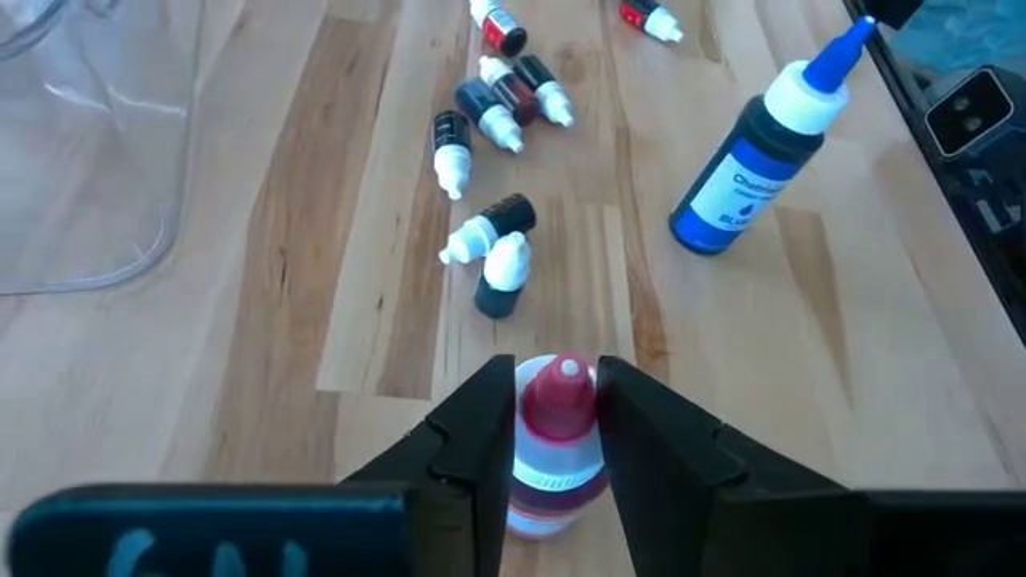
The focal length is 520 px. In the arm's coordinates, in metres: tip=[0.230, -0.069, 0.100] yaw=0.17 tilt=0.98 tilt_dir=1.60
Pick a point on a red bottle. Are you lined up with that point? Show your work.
Red bottle: pixel (552, 420)
Where the gripper would land if lowered vertically: (564, 383)
Offset right in the picture: about -0.004 m
Offset up in the picture: about -0.010 m
Picture right, in the arm's axes = (cos(yaw), sin(yaw)) = (cos(0.17), sin(0.17)) = (0.986, 0.169)
Picture up, in the arm's axes = (-sin(yaw), cos(yaw)) = (-0.169, 0.986)
Move = offset right * picture right + offset up * picture up = -0.004 * (0.986, 0.169) + (-0.010) * (-0.169, 0.986) = (-0.002, -0.011) m
Goal = tip + move = (0.230, -0.069) + (-0.002, -0.011) = (0.228, -0.080) m
Distance to move = sqrt((-0.002)^2 + (-0.011)^2) = 0.011 m
Lined up (within 0.02 m)? 0.011 < 0.02, so yes
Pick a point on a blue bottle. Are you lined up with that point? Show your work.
Blue bottle: pixel (754, 153)
Where the gripper would land if lowered vertically: (564, 383)
Offset right in the picture: about 0.095 m
Offset up in the picture: about 0.124 m
Picture right, in the arm's axes = (cos(yaw), sin(yaw)) = (cos(0.17), sin(0.17)) = (0.986, 0.169)
Picture up, in the arm's axes = (-sin(yaw), cos(yaw)) = (-0.169, 0.986)
Move = offset right * picture right + offset up * picture up = 0.095 * (0.986, 0.169) + 0.124 * (-0.169, 0.986) = (0.073, 0.138) m
Goal = tip + move = (0.230, -0.069) + (0.073, 0.138) = (0.303, 0.069) m
Distance to move = sqrt(0.073^2 + 0.138^2) = 0.156 m
Lined up (within 0.02 m)? 0.156 >= 0.02, so no
